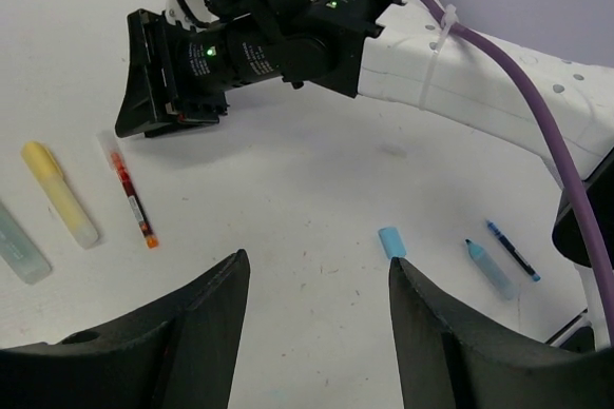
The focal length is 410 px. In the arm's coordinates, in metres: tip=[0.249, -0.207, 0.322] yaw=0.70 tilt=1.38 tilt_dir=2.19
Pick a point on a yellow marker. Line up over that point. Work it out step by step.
Yellow marker: at (43, 166)
Where the gripper would land: (206, 366)
Offset right in the picture ≈ -0.186 m
Offset up in the picture ≈ 0.169 m
Picture right, in the arm's axes = (cos(yaw), sin(yaw)) = (cos(0.70), sin(0.70)) = (0.765, 0.644)
Picture up, in the arm's axes = (-sin(yaw), cos(yaw)) = (-0.644, 0.765)
Move = offset right × picture right + offset up × picture up = -0.186 × (0.765, 0.644) + 0.169 × (-0.644, 0.765) = (-0.251, 0.010) m
Goal = tip + move = (0.249, -0.207) + (-0.251, 0.010) = (-0.002, -0.197) m
Length of the move = √((-0.251)² + 0.010²) = 0.251 m
Lined up already (within 0.02 m)? 0.251 ≥ 0.02, so no
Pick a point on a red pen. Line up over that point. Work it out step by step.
Red pen: at (109, 143)
Where the gripper would land: (206, 366)
Offset right in the picture ≈ -0.139 m
Offset up in the picture ≈ 0.219 m
Picture right, in the arm's axes = (cos(yaw), sin(yaw)) = (cos(0.70), sin(0.70)) = (0.765, 0.644)
Picture up, in the arm's axes = (-sin(yaw), cos(yaw)) = (-0.644, 0.765)
Move = offset right × picture right + offset up × picture up = -0.139 × (0.765, 0.644) + 0.219 × (-0.644, 0.765) = (-0.247, 0.078) m
Goal = tip + move = (0.249, -0.207) + (-0.247, 0.078) = (0.002, -0.129) m
Length of the move = √((-0.247)² + 0.078²) = 0.259 m
Lined up already (within 0.02 m)? 0.259 ≥ 0.02, so no
